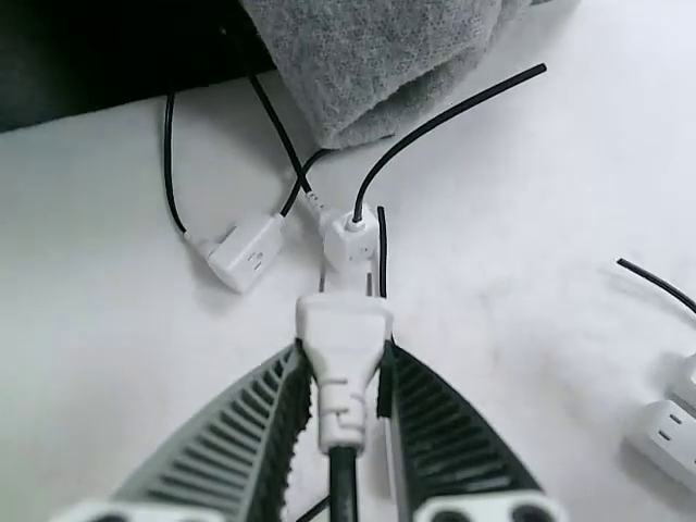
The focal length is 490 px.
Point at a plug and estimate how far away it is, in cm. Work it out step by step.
Pixel: (243, 256)
Opposite edges: (234, 228), (248, 288)
Size in pixels = √((248 − 234)² + (288 − 228)²) = 62 px
Actual size ≈ 4.1 cm
Distance from the camera = focal length × actual size ÷ size in pixels = 490 × 4.1 ÷ 62 = 32.4 cm
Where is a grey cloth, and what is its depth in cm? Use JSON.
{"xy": [363, 65], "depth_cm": 29.1}
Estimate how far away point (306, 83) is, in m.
0.309
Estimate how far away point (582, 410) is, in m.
0.297
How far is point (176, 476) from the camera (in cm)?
8.2
